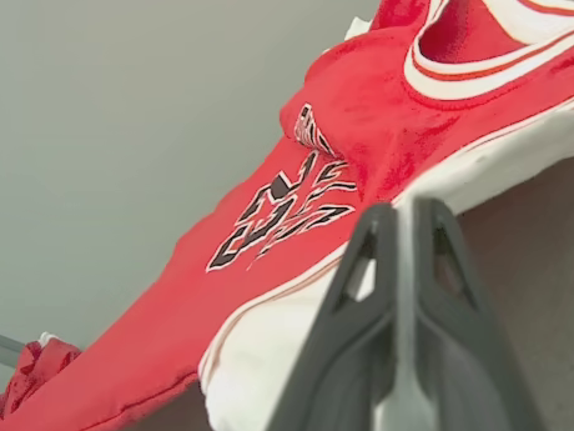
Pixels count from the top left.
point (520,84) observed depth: 8.3 inches
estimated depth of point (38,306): 44.0 inches
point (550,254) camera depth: 7.8 inches
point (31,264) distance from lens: 41.2 inches
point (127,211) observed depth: 37.6 inches
